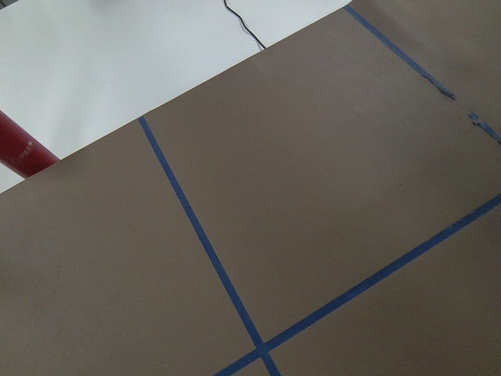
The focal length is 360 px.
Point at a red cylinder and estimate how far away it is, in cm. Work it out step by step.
Position in the image: (20, 148)
Opposite edges: (5, 165), (29, 135)
Apparent span = √((29 - 5)² + (165 - 135)²) = 38 px
Real span ≈ 6.1 cm
Distance = focal length · real span / apparent span = 360 · 6.1 / 38 = 57.8 cm
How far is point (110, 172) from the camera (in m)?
0.55
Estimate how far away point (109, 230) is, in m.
0.51
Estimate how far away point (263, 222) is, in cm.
48.1
